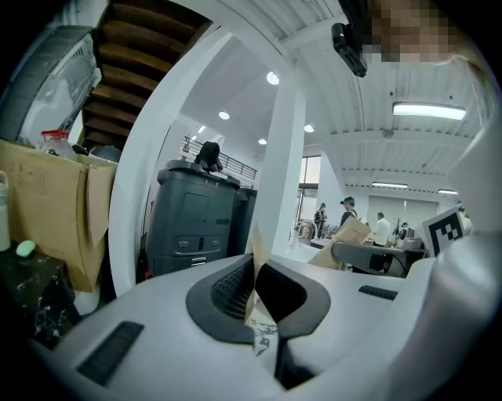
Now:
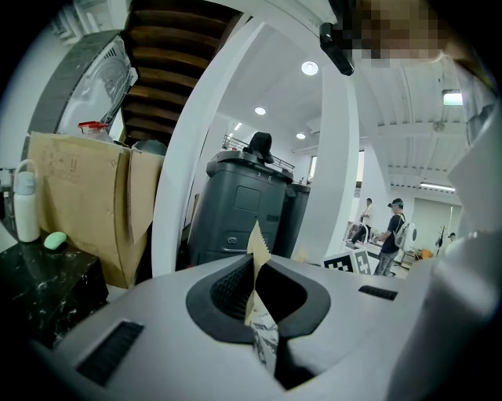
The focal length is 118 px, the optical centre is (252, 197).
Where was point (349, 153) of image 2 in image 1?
[289, 160]
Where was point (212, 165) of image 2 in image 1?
[163, 173]
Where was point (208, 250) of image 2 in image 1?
[161, 254]
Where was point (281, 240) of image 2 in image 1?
[236, 241]
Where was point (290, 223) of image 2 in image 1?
[244, 225]
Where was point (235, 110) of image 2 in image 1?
[199, 113]
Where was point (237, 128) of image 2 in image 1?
[200, 130]
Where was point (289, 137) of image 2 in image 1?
[251, 142]
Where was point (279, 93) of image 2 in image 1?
[244, 100]
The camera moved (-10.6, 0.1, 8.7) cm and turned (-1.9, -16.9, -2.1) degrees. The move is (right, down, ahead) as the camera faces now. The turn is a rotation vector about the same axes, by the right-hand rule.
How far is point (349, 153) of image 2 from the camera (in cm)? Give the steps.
In image 1: (289, 160)
Lens distortion: too large to triangulate
Depth by eye ~ 58.1 cm
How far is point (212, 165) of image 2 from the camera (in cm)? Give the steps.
In image 1: (163, 173)
Lens distortion: too large to triangulate
Depth by eye ~ 65.9 cm
